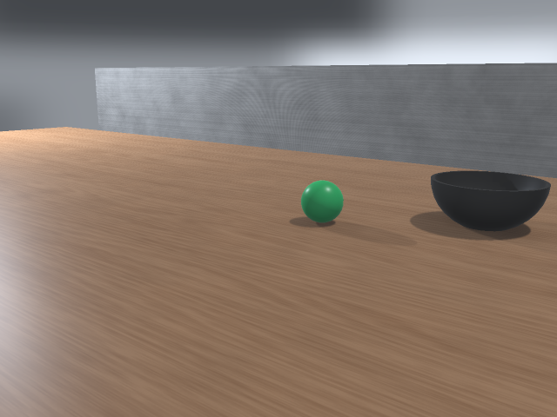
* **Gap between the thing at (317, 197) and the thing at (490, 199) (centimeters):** 8.2
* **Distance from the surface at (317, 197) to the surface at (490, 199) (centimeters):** 14.7
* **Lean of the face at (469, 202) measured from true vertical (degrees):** 17
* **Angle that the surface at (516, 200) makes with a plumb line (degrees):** 10
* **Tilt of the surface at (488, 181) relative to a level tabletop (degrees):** 78
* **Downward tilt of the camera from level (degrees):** 14
